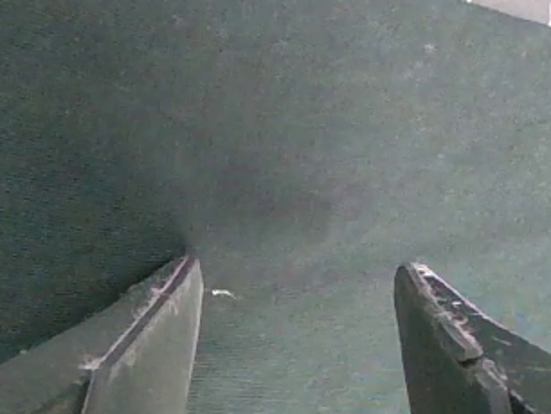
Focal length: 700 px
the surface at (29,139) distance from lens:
13 cm
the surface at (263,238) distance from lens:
16 cm
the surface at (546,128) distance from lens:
21 cm
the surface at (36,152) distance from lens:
13 cm
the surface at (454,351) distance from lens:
10 cm
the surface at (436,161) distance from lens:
19 cm
